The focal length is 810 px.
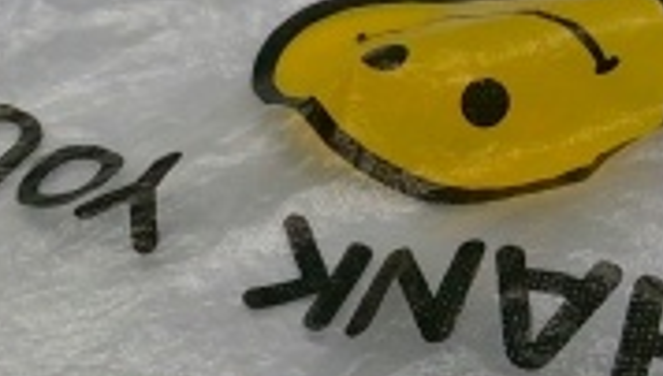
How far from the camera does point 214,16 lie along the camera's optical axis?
25.5 cm

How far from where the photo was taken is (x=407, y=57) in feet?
0.684

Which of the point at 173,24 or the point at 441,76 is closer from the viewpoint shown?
the point at 441,76

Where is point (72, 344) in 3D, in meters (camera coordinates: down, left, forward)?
(0.034, 0.056, 0.169)

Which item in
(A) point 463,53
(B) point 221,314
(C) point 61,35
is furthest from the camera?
(C) point 61,35

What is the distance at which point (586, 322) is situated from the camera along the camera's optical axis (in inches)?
7.00

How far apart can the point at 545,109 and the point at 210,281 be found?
0.304 ft

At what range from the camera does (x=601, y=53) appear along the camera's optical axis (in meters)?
0.210

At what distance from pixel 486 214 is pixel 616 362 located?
4.7 centimetres

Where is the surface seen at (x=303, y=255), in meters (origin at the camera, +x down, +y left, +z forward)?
(0.016, 0.007, 0.189)

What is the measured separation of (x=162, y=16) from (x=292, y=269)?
109 millimetres

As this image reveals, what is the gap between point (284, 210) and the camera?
7.84 inches

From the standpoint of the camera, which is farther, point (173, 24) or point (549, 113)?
point (173, 24)

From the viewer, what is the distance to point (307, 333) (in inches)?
6.82

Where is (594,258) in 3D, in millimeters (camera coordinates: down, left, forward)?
(17, -60, 190)

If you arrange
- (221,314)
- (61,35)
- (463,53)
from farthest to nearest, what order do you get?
1. (61,35)
2. (463,53)
3. (221,314)

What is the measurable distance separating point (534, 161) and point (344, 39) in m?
0.059

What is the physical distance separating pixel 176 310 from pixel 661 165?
0.124 m

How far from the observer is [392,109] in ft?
0.676

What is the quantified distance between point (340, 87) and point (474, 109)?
0.034 meters

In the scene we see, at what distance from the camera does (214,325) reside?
0.173 meters

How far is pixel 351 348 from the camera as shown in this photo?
0.560 ft

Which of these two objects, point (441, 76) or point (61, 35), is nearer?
point (441, 76)
